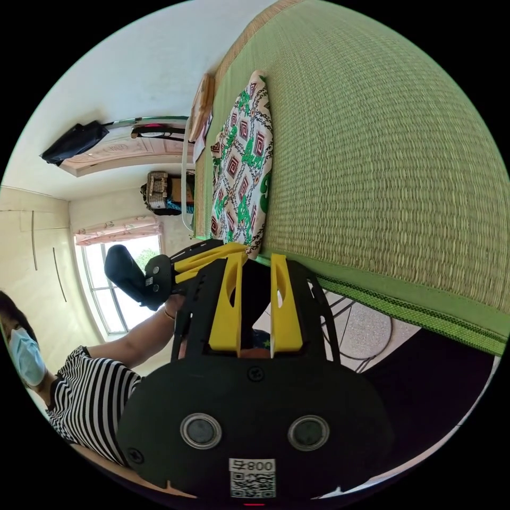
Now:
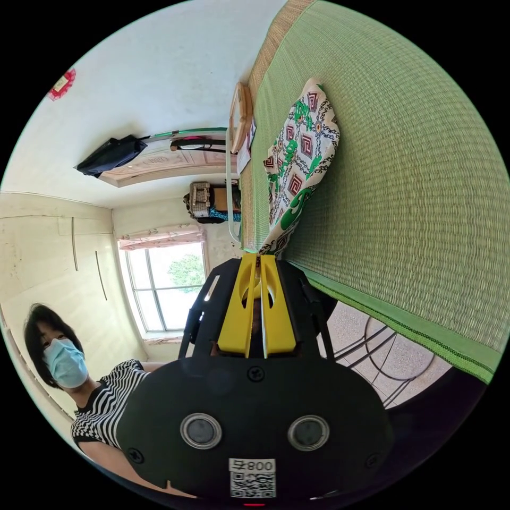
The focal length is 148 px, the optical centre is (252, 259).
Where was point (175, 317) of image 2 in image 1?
[135, 316]
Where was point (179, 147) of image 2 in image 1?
[140, 135]
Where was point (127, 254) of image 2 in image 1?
[83, 250]
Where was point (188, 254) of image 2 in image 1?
[145, 249]
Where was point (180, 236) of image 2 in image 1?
[136, 229]
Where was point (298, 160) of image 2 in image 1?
[236, 143]
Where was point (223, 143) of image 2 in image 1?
[182, 131]
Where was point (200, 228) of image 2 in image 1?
[157, 220]
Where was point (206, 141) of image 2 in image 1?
[167, 129]
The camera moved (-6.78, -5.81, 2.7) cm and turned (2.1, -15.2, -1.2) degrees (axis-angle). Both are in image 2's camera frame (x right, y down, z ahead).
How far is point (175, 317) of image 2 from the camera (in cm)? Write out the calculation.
Same point in image 1: (135, 316)
Lens distortion: too large to triangulate
Estimated depth: about 371.9 cm
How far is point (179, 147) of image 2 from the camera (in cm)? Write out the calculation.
Same point in image 1: (140, 135)
Lens distortion: too large to triangulate
Estimated depth: about 120.4 cm
